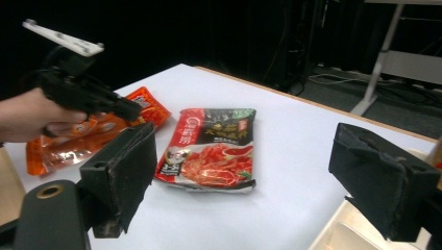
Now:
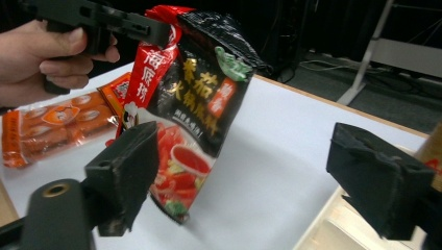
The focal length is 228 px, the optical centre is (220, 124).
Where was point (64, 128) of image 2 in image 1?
[82, 139]
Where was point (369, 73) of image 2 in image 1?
[381, 85]
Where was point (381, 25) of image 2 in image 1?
[389, 37]
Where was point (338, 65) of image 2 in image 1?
[348, 78]
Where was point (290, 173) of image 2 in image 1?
[302, 180]
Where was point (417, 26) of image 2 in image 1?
[427, 37]
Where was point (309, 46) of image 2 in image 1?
[317, 60]
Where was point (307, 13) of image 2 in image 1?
[314, 28]
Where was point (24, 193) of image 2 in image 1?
hidden
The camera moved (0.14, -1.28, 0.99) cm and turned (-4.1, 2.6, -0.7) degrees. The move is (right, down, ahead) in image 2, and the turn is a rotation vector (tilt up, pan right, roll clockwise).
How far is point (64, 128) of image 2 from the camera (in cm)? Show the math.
Same point in image 1: (82, 139)
Lens distortion: small
Corrected for the turn = (82, 139) rotated by (4.1, -2.6, 0.7) degrees = (68, 121)
Parallax in y = 121 - 128 = -7 px, too small to triangulate
Depth by eye ≈ 39.7 cm
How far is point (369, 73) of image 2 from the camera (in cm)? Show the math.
Same point in image 1: (381, 85)
Lens distortion: small
Corrected for the turn = (381, 85) rotated by (4.1, -2.6, 0.7) degrees = (369, 71)
Parallax in y = 71 - 73 = -2 px, too small to triangulate
Depth by eye ≈ 184.3 cm
